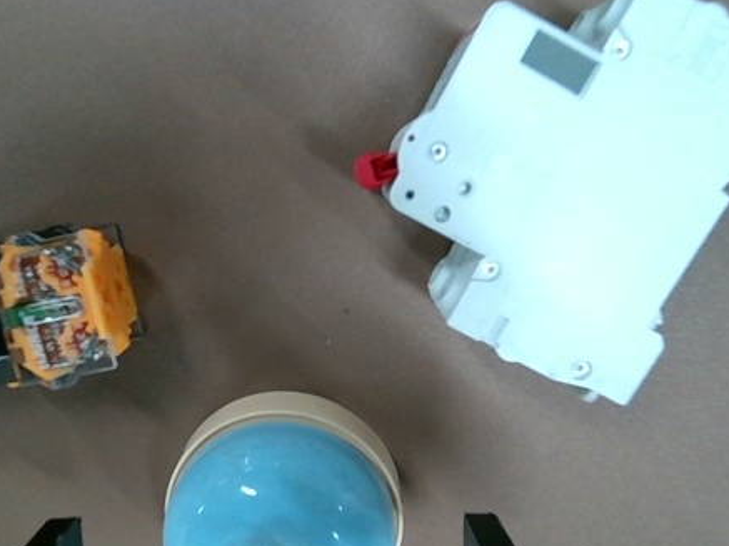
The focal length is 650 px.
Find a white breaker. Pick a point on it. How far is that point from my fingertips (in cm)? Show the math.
Where the fingertips would meet: at (273, 526), depth ≈ 16.4 cm
White breaker: at (573, 156), depth ≈ 12.6 cm
Ahead = object depth − fingertip depth = 12.6 − 16.4 = -3.8 cm
Right of the fingertips ≈ 6.1 cm
Down from the fingertips ≈ -8.6 cm
Straight-line distance = √(ahead² + right² + down²) = √((-3.8)² + 6.1² + (-8.6)²) = 11.2 cm
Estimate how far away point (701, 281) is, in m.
0.163
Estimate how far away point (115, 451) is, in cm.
18.2
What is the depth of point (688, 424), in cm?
17.1
